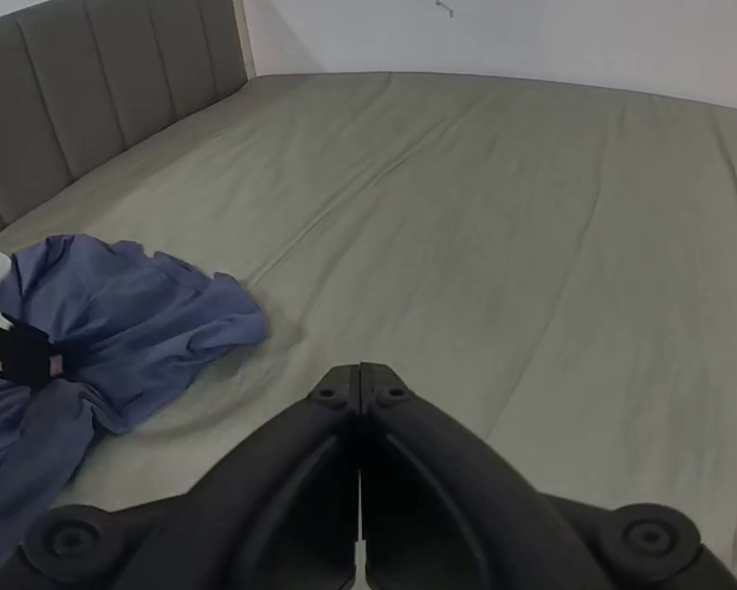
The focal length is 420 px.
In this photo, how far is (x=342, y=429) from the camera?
9.0 centimetres

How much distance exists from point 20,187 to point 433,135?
739 millimetres

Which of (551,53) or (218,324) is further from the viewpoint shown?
(551,53)

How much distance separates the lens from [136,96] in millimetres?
726

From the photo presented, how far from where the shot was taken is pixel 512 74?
2.792 ft

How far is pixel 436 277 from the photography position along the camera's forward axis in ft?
1.290

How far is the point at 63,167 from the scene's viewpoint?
0.624 meters

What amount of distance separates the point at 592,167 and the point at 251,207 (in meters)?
0.476

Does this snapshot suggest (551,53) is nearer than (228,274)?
No

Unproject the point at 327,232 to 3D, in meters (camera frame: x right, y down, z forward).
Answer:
(-0.046, -0.070, 0.461)

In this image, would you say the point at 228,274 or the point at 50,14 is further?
the point at 50,14

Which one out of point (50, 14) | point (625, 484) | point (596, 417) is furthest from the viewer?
point (50, 14)

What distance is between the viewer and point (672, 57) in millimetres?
669

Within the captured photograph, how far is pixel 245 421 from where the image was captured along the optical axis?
0.980 ft

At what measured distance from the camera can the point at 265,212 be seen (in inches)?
19.75

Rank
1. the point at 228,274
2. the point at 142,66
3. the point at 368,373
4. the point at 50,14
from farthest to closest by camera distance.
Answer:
the point at 142,66 > the point at 50,14 > the point at 228,274 > the point at 368,373

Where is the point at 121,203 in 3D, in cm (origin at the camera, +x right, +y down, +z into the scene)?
(-38.5, -12.5, 55.9)

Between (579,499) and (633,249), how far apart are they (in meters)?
0.277

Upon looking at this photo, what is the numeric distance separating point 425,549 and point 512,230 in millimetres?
402

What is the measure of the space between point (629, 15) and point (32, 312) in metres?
1.185

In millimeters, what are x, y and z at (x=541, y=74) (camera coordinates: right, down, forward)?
(417, -498, 823)

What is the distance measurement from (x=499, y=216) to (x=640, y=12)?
0.702 metres

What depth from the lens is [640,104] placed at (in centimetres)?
67.6
